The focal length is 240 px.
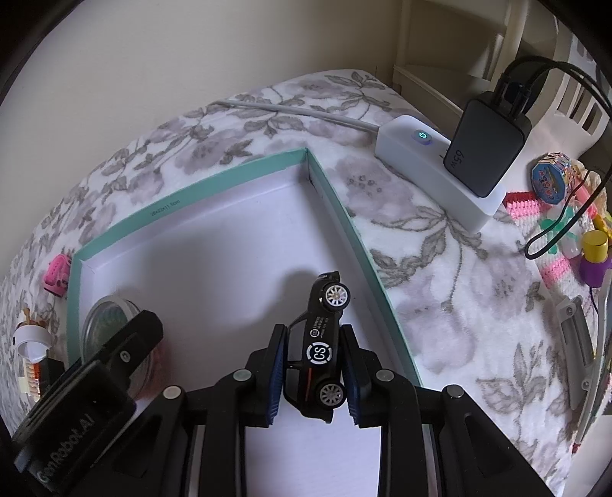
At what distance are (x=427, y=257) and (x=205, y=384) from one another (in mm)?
165

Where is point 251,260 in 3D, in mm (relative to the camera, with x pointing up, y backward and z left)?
(6, -150, 38)

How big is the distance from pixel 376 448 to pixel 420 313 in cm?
8.7

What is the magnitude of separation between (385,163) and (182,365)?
21.8 cm

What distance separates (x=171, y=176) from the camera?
193mm

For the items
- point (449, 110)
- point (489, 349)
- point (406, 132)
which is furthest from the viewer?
point (449, 110)

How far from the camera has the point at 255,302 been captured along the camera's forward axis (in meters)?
0.139

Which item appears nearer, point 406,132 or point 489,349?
point 489,349

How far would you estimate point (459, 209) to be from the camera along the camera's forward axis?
148 mm

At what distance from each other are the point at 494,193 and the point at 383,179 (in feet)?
0.304

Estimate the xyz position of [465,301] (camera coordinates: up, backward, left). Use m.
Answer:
(-0.021, -0.133, -0.105)

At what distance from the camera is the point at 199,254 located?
0.154 m

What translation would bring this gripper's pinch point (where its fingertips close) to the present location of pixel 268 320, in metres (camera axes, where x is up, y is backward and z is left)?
(0.006, -0.006, 0.026)

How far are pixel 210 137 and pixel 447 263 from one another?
257 mm

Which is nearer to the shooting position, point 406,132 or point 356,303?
point 356,303

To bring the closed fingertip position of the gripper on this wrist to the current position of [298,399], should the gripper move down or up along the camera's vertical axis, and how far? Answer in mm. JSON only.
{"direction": "down", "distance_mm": 19}

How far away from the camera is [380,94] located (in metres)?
0.236

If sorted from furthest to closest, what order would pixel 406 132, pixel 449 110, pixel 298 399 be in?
pixel 449 110 → pixel 406 132 → pixel 298 399

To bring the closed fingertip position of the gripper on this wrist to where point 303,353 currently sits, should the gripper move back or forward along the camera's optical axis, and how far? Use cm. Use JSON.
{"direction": "back", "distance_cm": 3.6}

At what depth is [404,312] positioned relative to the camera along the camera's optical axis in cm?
13.4

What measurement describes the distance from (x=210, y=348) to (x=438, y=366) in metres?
0.139

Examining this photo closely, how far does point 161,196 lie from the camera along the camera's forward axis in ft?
0.601

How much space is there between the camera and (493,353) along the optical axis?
117 mm

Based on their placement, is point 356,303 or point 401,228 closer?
point 356,303

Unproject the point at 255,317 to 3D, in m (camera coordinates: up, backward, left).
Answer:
(-0.029, -0.136, 0.033)

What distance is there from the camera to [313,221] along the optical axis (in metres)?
0.159

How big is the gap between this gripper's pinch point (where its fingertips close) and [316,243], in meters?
0.058
